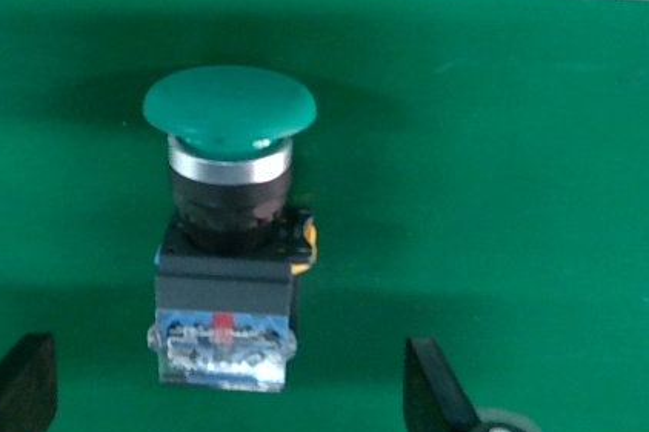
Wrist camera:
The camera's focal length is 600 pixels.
(1) If the dark-green belt at 549,149 and the green-capped button at 226,225 got mixed up and traded places, where would the green-capped button at 226,225 sit relative to the dark-green belt at 549,149 afterward, right or left?
[A] left
[B] right
Solution: B
(2) Would a block dropped immediately to the image-right of the dark-green belt at 549,149 crowd the space between the dark-green belt at 549,149 and the green-capped button at 226,225?
[A] yes
[B] no
Solution: B
(3) Cropping slivers off the image's upper edge, which object is lost sooner, the green-capped button at 226,225 or the dark-green belt at 549,149?
[A] the green-capped button
[B] the dark-green belt
Solution: B
